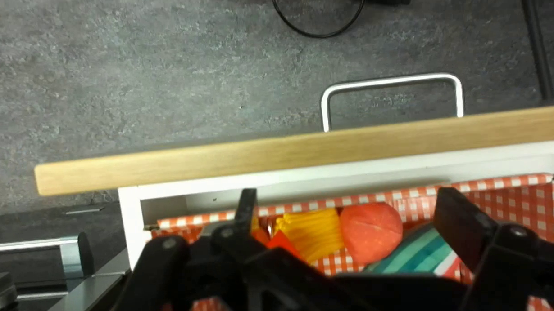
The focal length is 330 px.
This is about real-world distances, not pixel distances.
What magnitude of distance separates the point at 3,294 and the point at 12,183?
0.859 meters

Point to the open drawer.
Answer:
[279, 177]

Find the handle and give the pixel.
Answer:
[391,81]

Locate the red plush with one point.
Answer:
(371, 232)

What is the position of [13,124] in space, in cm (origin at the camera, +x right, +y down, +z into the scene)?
(-80.3, -9.4, 101.9)

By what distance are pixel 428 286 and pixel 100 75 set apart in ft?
3.597

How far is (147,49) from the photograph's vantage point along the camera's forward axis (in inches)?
38.46

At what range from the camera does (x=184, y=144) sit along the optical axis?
100.4cm

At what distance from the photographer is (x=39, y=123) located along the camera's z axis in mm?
1013

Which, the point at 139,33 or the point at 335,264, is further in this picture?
the point at 139,33

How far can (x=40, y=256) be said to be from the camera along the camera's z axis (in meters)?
0.460

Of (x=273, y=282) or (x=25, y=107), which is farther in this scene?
(x=25, y=107)

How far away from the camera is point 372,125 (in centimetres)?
99.7

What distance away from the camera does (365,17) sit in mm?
959

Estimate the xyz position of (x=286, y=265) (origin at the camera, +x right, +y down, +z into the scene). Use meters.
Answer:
(0.003, 0.031, 0.091)

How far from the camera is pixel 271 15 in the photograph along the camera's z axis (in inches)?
37.82

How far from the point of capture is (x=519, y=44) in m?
0.966

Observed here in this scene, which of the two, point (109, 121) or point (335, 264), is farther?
point (109, 121)

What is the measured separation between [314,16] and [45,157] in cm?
92.0

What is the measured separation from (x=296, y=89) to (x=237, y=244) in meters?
0.907
